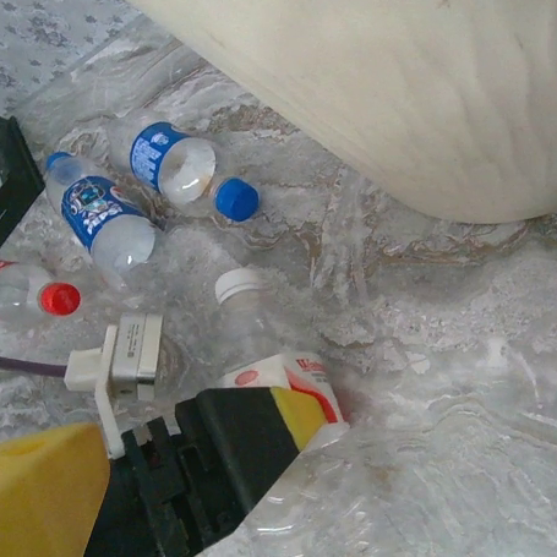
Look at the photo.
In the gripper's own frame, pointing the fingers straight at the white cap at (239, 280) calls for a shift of 7.0cm to the left and 9.9cm down.
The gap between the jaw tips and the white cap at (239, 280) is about 28.9cm.
